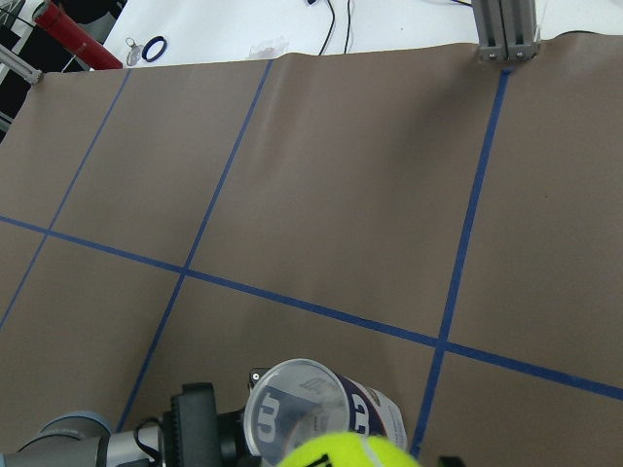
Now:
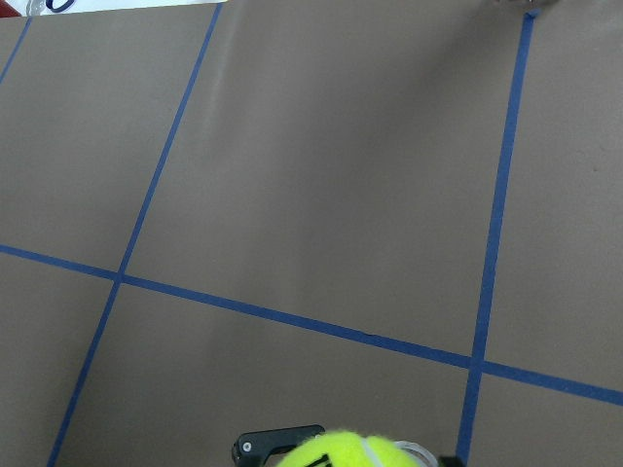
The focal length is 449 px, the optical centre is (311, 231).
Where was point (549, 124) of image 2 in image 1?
[514, 159]
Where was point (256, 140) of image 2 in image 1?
[291, 168]
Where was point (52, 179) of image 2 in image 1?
[139, 196]
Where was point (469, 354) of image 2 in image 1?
[436, 336]
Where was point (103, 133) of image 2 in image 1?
[179, 161]
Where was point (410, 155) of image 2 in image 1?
[405, 182]
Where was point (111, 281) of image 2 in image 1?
[178, 274]
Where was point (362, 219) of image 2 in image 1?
[365, 231]
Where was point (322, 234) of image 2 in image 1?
[335, 242]
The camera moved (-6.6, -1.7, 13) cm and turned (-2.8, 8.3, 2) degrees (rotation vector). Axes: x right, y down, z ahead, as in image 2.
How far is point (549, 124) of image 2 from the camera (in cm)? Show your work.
Match in image 1: (514, 159)
Lens distortion: small
Corrected for the turn = (514, 159) rotated by (2.8, -8.3, -2) degrees = (439, 135)
Shift in x = 439 - 549 = -110 px
Pixels from centre = 439 - 311 = 128 px
Depth = (focal length * move right - pixels from centre * move ahead) / shift = (449 * (-6.6) - 128 * 13) / (-110) = (-2963.4 - 1664) / (-110) = -4627.4 / (-110) = 42.1 cm
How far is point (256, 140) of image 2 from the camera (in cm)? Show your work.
Match in image 1: (291, 168)
Lens distortion: small
Corrected for the turn = (291, 168) rotated by (2.8, -8.3, -2) degrees = (222, 146)
Shift in x = 222 - 256 = -34 px
Pixels from centre = 222 - 311 = -89 px
Depth = (focal length * move right - pixels from centre * move ahead) / shift = (449 * (-6.6) - (-89) * 13) / (-34) = (-2963.4 - (-1157)) / (-34) = -1806.4 / (-34) = 53.1 cm
